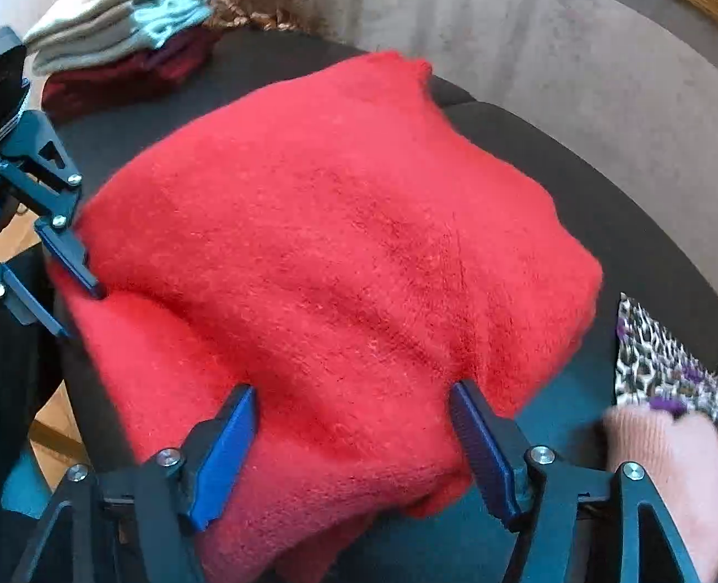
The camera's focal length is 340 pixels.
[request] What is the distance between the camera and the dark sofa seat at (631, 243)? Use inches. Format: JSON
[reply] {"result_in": 10.7}
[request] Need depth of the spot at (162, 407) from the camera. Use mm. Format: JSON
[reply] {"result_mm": 107}
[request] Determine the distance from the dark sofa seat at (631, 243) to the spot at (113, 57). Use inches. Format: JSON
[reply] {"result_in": 26.3}
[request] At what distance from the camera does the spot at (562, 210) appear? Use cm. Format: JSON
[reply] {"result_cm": 27.9}
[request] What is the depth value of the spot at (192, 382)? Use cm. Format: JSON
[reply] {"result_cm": 11.6}
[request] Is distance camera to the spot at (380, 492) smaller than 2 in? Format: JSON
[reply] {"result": false}
